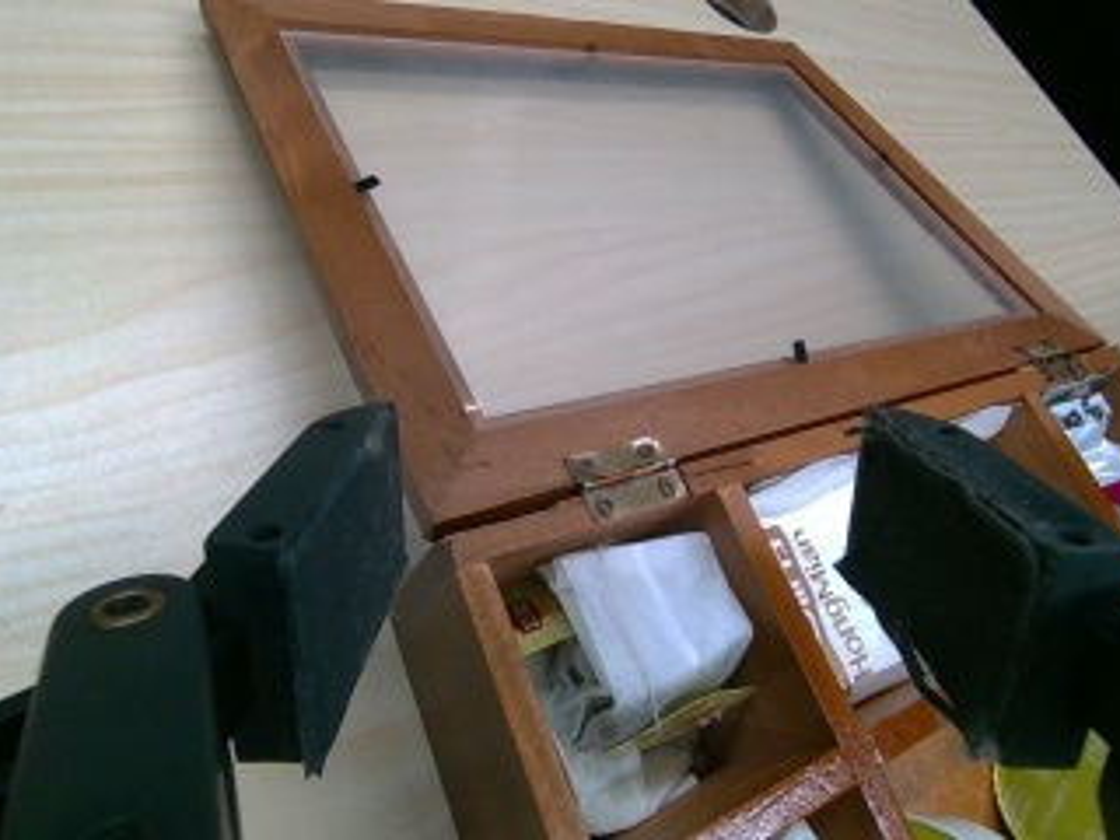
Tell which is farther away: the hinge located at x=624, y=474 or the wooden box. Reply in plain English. My answer is the wooden box.
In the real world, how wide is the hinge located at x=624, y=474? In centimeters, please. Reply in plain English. 1.5 centimetres, roughly.
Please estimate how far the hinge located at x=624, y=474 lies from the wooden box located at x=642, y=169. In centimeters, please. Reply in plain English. approx 17.3 centimetres
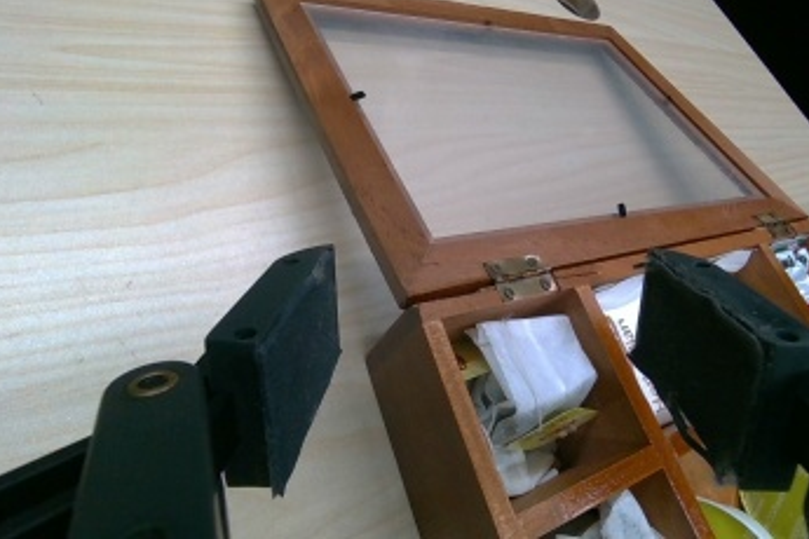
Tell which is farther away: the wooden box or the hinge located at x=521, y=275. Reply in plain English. My answer is the wooden box.
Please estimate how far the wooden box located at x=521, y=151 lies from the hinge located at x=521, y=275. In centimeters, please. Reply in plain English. approx 12.8 centimetres
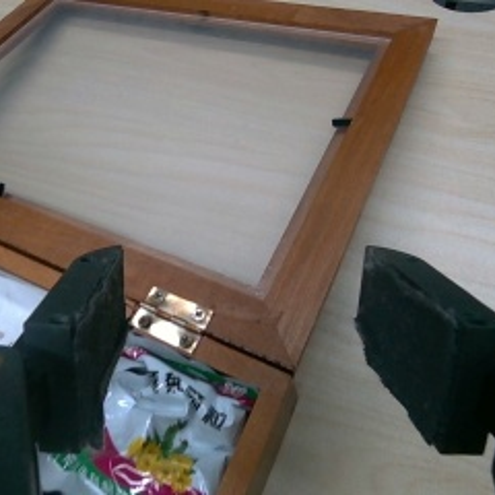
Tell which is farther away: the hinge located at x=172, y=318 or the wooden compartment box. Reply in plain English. My answer is the wooden compartment box.
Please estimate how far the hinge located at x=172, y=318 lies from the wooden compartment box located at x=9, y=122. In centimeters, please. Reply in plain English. approx 20.5 centimetres
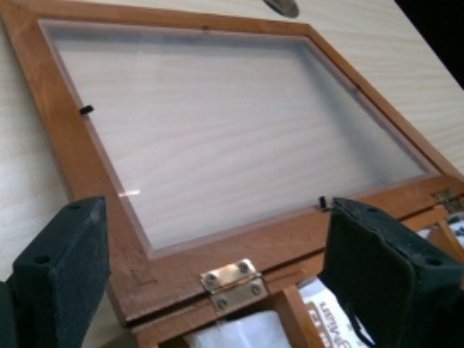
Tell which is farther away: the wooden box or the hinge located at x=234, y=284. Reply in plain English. My answer is the wooden box.
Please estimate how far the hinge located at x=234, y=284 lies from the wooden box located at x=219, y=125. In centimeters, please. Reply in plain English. approx 13.8 centimetres
